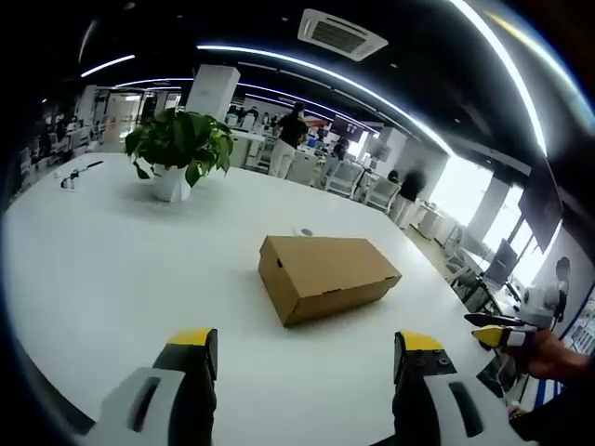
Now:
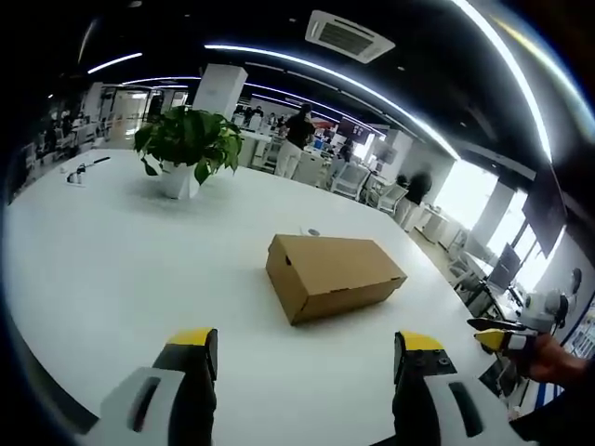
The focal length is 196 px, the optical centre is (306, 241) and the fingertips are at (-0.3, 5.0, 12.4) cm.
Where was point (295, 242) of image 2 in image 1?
[286, 243]
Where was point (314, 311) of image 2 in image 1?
[306, 313]
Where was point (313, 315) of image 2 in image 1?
[305, 317]
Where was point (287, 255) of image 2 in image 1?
[278, 257]
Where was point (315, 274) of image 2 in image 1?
[307, 275]
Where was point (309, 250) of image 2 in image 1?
[301, 251]
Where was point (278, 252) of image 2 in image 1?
[269, 254]
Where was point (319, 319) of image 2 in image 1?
[311, 321]
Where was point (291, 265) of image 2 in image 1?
[282, 267]
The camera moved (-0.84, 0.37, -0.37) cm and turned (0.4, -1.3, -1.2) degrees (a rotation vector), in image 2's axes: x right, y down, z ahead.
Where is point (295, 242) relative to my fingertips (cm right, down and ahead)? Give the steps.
Match in image 1: (286, 243)
Lens distortion: small
Corrected for the turn = (286, 243) rotated by (-0.4, 1.3, 1.2) degrees = (290, 244)
Parallax in x = 290 − 295 = -5 px, too small to triangulate
Estimated depth ≈ 38.4 cm
Right of the camera = (x − centre x) × depth ÷ focal length = (295 − 306) × 38.4 ÷ 196 = -2.2 cm
Down from the camera = (y − centre y) × depth ÷ focal length = (242 − 241) × 38.4 ÷ 196 = 0.2 cm
From the fingertips = (right, down, depth) − fingertips = (-2.2, 0.2, 38.4) − (-0.3, 5.0, 12.4) = (-1.9, -4.8, 26.0) cm
Between the fingers? no
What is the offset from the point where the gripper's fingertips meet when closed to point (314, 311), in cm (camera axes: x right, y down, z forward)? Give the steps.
Match in image 1: (306, 313)
Lens distortion: small
Corrected for the turn = (306, 313) rotated by (-0.4, 1.3, 1.2) degrees = (309, 315)
Parallax in x = 309 − 314 = -5 px, too small to triangulate
Estimated depth ≈ 32.3 cm
Right of the camera ≈ 1.4 cm
Down from the camera ≈ 12.1 cm
From the fingertips = (right, down, depth) − fingertips = (1.4, 12.1, 32.3) − (-0.3, 5.0, 12.4) = (1.7, 7.1, 19.9) cm
Between the fingers? no
